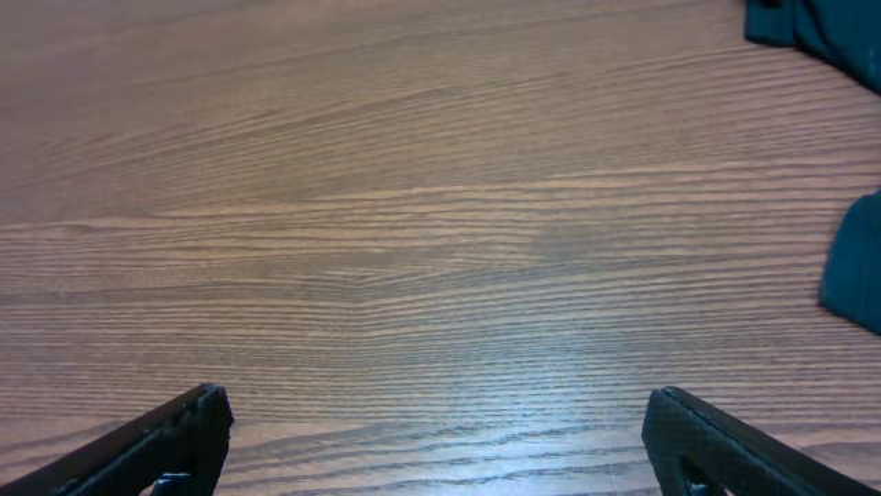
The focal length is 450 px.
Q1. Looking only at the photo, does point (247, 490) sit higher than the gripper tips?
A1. no

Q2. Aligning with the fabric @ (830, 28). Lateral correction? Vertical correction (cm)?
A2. 27.1 to the right / 8.1 up

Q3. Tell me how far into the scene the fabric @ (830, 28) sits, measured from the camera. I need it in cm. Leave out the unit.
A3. 30.7

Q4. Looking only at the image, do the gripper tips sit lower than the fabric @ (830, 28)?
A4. yes

